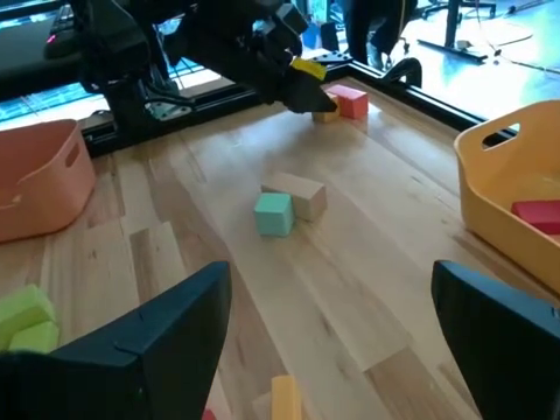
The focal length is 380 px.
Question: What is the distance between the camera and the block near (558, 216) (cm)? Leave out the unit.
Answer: 31

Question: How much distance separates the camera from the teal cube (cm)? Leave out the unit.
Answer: 35

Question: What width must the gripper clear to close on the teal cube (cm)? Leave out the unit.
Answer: 4

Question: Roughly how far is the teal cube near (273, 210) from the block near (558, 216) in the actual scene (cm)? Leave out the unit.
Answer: 24

